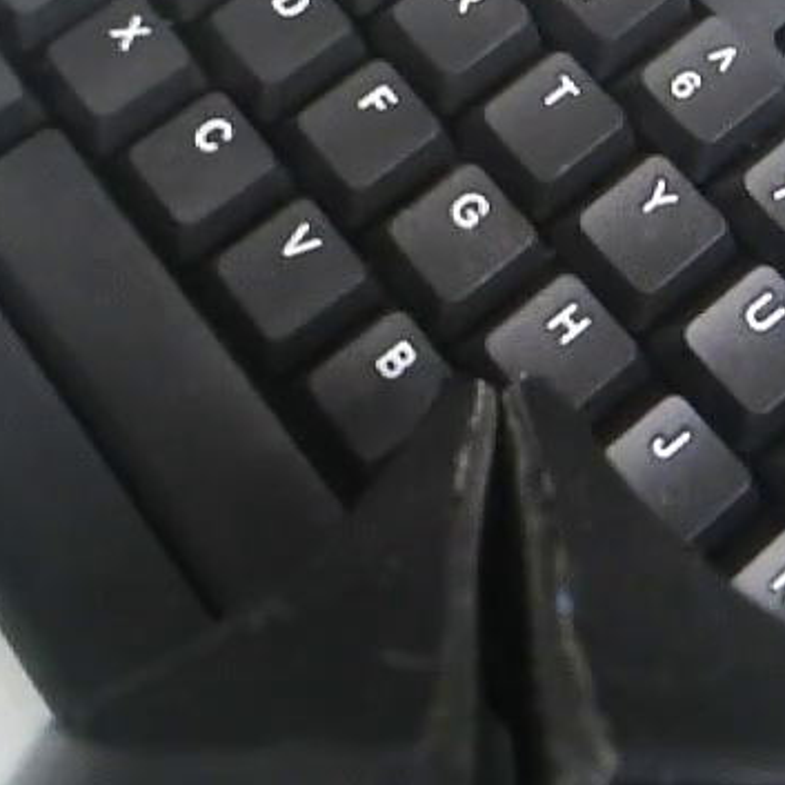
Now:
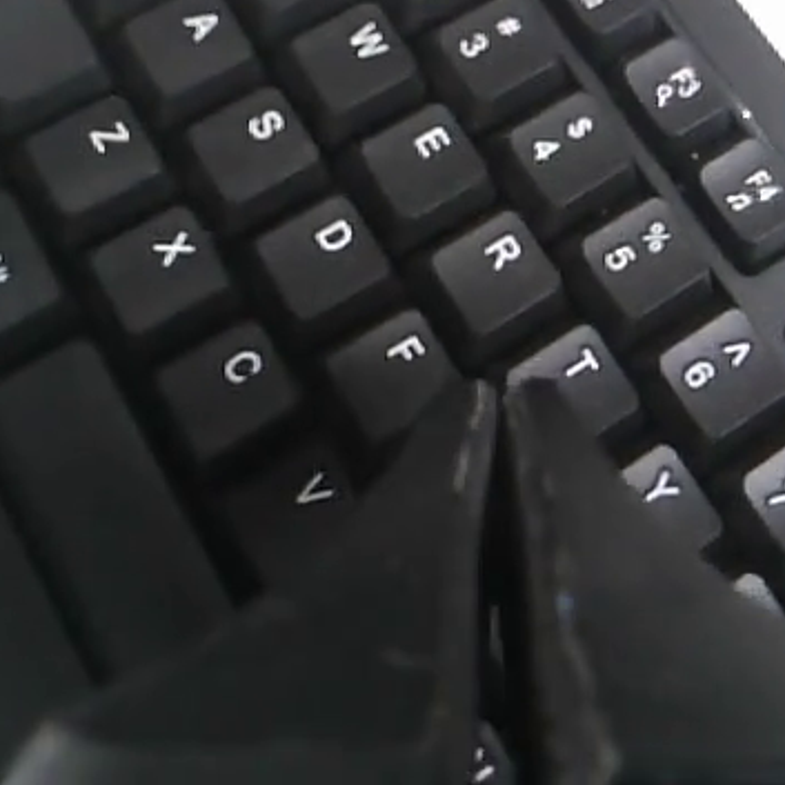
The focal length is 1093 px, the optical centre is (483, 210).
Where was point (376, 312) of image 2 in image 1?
[343, 68]
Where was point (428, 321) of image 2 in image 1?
[396, 69]
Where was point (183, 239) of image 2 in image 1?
[138, 22]
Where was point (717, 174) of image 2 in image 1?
out of view
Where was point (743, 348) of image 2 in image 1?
[729, 52]
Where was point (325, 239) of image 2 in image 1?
[282, 4]
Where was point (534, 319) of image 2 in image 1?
[507, 56]
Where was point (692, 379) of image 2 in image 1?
[679, 90]
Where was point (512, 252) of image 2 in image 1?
out of view
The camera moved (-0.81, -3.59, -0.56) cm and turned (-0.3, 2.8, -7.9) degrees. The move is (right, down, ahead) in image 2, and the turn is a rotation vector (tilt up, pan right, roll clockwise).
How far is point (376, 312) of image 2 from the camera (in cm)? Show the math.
In image 1: (343, 68)
Lens distortion: small
Corrected for the turn = (343, 68) rotated by (0.3, -2.8, 7.9) degrees = (310, 39)
Shift in y = 39 - 312 = -273 px
Pixels from centre = 39 - 210 = -171 px
Depth = (focal length × move down - pixels from centre × move ahead) / shift = (1093 × (-3.59) - (-171) × (-0.56)) / (-273) = (-3923.87 - 95.76) / (-273) = -4019.63 / (-273) = 14.7 cm
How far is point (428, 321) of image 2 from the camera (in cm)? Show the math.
In image 1: (396, 69)
Lens distortion: small
Corrected for the turn = (396, 69) rotated by (0.3, -2.8, 7.9) degrees = (363, 48)
Shift in y = 48 - 321 = -273 px
Pixels from centre = 48 - 210 = -162 px
Depth = (focal length × move down - pixels from centre × move ahead) / shift = (1093 × (-3.59) - (-162) × (-0.56)) / (-273) = (-3923.87 - 90.72) / (-273) = -4014.59 / (-273) = 14.7 cm
